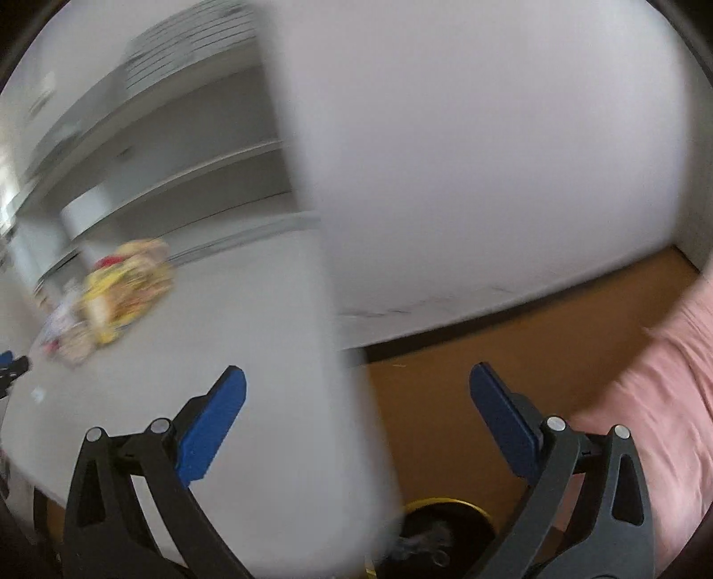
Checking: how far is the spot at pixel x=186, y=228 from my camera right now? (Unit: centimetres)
48.4 centimetres
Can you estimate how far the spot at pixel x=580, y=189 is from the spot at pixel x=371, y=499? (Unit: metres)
1.037 metres
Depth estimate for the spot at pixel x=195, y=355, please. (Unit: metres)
0.203 metres
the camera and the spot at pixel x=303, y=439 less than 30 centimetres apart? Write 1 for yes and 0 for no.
1
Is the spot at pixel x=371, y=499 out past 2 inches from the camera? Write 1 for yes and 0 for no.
1
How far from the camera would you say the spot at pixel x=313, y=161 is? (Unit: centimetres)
52.0 centimetres
